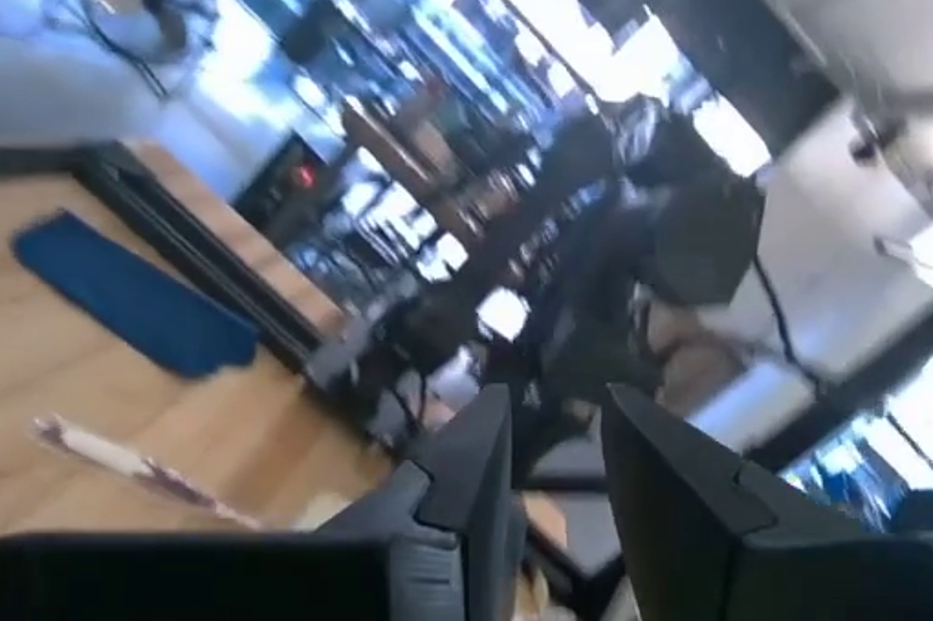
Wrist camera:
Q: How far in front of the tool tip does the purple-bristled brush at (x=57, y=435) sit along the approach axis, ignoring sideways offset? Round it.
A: ~23 cm
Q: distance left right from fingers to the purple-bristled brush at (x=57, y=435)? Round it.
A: 31 cm left
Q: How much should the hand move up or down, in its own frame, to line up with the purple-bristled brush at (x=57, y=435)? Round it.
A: 16 cm down
